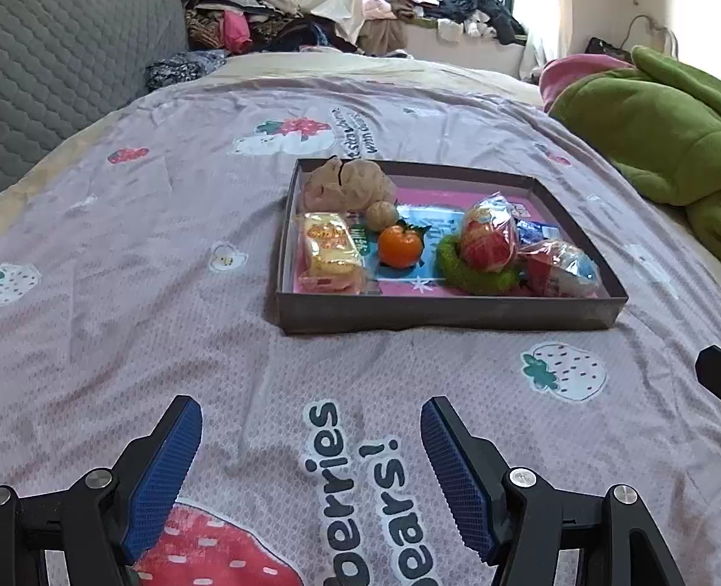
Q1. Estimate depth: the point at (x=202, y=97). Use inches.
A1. 26.4 inches.

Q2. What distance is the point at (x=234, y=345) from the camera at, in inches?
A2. 9.4 inches.

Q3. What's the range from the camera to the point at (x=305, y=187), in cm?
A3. 36.7 centimeters.

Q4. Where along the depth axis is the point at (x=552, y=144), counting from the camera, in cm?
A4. 63.8 centimeters.

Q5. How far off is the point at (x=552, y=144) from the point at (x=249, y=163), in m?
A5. 0.571 meters.

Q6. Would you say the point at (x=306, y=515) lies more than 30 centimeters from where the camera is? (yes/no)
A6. No.

